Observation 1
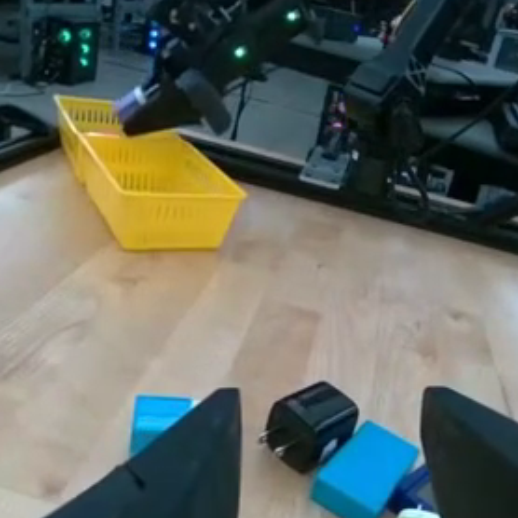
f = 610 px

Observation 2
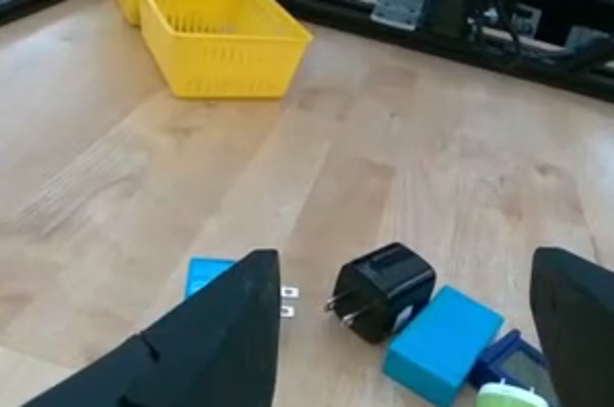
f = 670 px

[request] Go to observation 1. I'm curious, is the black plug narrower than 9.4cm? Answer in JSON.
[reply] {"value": true}
